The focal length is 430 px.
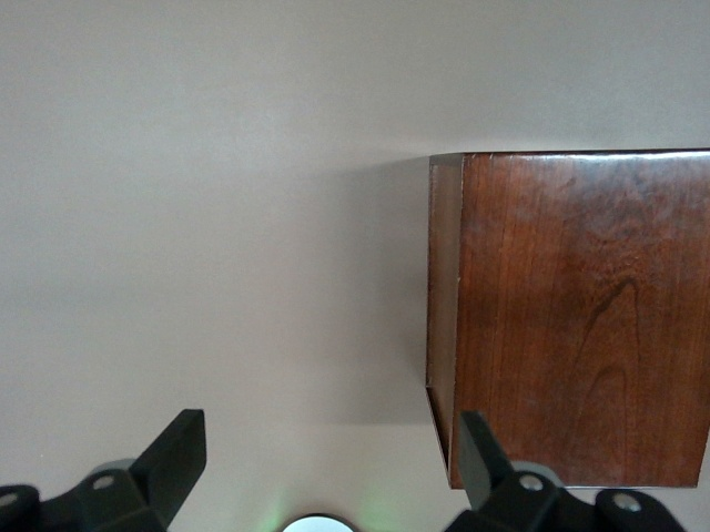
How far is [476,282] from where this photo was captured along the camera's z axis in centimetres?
39.7

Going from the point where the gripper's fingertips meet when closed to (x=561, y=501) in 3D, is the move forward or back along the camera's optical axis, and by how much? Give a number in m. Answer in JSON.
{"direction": "back", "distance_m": 0.062}

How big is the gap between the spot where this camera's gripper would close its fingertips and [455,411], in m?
0.298

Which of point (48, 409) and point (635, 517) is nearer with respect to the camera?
point (635, 517)

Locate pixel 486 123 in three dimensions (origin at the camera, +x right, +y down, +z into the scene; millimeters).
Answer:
(168, -194, 564)

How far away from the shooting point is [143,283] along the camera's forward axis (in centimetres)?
62.9

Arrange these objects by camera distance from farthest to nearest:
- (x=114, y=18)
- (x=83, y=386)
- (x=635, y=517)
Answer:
(x=83, y=386) → (x=114, y=18) → (x=635, y=517)

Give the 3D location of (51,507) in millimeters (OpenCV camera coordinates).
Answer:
(-74, 57, 103)

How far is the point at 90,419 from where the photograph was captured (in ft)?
2.246

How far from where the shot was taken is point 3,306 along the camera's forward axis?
0.641m

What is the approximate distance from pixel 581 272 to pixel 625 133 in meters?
0.289

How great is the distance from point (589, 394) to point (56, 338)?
73.0 centimetres

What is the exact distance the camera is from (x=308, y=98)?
56.3 cm

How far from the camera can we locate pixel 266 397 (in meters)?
0.669

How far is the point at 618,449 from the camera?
43.6cm

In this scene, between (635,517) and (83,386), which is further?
(83,386)

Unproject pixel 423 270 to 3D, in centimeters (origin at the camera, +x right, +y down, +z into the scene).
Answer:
(9.2, 0.0, 61.4)

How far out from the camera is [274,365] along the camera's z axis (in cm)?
65.5

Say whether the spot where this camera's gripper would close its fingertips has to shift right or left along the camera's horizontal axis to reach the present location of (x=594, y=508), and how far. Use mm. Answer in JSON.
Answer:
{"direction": "right", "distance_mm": 66}

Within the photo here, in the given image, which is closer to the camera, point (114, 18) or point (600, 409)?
point (600, 409)

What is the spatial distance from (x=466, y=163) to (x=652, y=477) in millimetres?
379

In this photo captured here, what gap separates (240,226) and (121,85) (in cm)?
23.9

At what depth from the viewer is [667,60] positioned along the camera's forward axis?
54.0cm

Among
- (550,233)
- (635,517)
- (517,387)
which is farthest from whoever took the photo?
(517,387)

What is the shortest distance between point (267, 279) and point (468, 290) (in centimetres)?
32.4

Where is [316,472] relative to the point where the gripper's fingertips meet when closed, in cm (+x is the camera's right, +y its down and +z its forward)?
(-5.8, 26.8, 53.5)

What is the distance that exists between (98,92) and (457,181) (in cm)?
49.4
